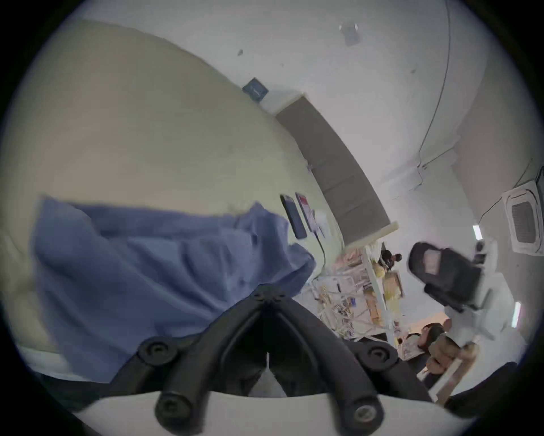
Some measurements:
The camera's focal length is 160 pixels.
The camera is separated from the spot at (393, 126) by 173 cm.
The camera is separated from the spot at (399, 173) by 363 cm.
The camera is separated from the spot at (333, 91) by 110 cm.
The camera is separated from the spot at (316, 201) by 77 cm.
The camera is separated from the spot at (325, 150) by 91 cm.
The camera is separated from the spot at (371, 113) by 144 cm.
